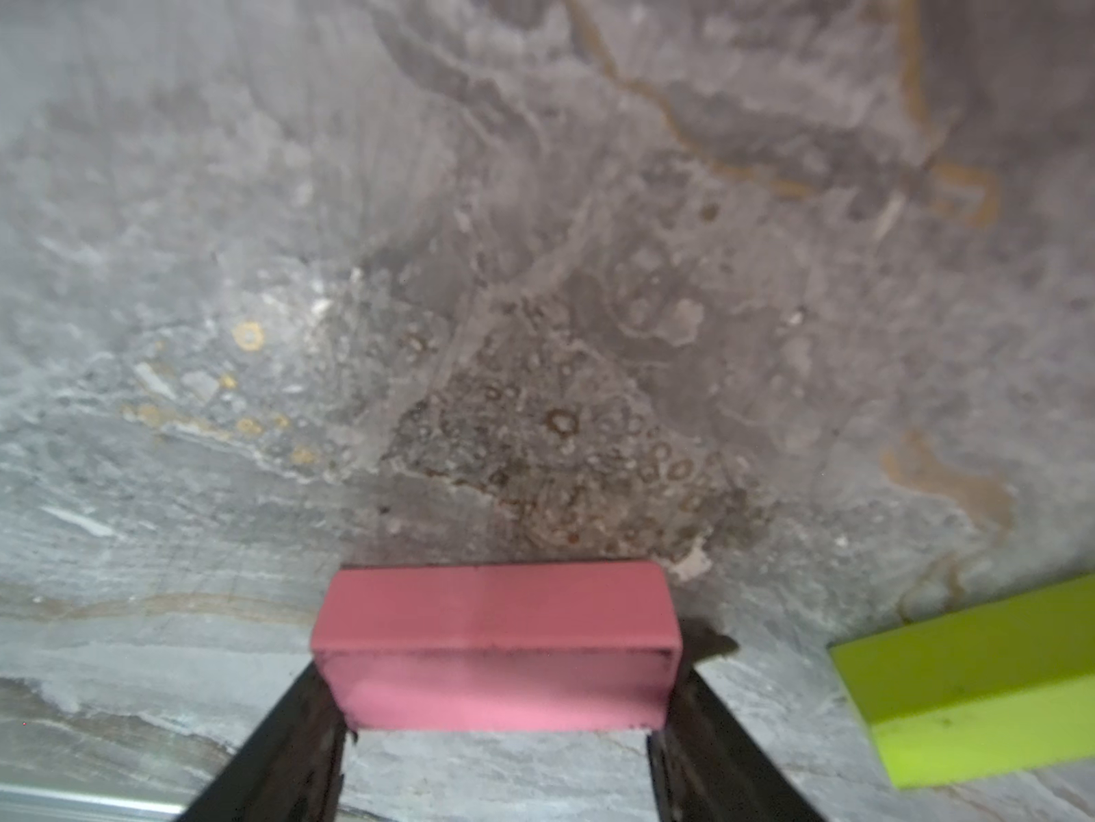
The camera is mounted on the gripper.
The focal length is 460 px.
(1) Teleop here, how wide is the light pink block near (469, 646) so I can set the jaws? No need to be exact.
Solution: About 29 mm.
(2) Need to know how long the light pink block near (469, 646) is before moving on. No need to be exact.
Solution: 58 mm, roughly.
